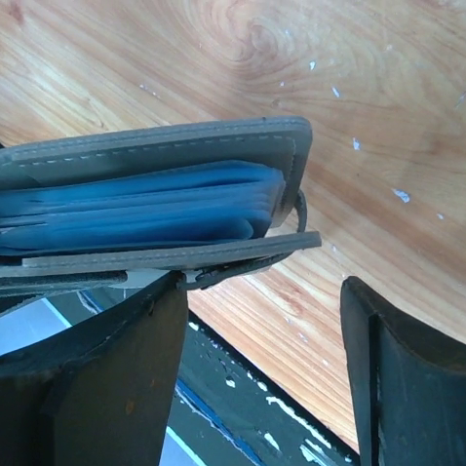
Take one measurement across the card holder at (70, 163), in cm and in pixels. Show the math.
Real span ≈ 2.9 cm
Edge pixels: (108, 133), (120, 269)
Span in pixels = √((120 - 108)² + (269 - 133)²) = 137 px
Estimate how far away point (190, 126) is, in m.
0.08
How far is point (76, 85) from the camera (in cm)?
25.7
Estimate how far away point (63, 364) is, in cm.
6.8
